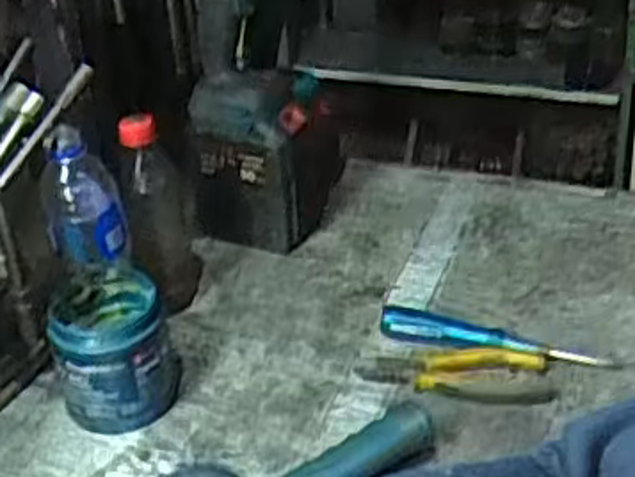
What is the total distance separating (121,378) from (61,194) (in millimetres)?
150

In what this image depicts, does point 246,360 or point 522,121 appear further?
point 522,121

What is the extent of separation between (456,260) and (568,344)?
0.496 feet

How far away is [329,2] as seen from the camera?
1.592 m

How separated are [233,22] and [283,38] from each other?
9.02 inches

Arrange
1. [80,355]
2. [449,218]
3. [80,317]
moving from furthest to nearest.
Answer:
[449,218] > [80,317] > [80,355]

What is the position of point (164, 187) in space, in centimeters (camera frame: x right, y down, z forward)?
(-13.6, -4.5, 89.0)

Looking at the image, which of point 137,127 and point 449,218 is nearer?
point 137,127

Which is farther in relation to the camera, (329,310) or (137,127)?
(329,310)

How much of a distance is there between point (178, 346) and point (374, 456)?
0.235m

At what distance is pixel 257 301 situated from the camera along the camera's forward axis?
3.053ft

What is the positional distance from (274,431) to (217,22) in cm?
36.6

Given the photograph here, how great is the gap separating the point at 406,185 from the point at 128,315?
364 mm

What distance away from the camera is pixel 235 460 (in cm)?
77.0

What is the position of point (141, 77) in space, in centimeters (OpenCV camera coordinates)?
(-16.1, -14.7, 90.9)

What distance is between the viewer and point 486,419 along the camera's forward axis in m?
0.794

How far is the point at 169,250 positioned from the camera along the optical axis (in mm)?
909

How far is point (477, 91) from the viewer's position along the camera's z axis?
5.674 feet

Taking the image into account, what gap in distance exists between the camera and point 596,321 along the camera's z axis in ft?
2.917

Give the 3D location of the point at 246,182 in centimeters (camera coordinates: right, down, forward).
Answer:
(-6.8, -5.3, 95.5)

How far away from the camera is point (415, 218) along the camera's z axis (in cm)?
103.5

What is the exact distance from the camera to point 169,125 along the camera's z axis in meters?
0.933

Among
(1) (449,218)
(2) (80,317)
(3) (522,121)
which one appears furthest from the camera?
(3) (522,121)
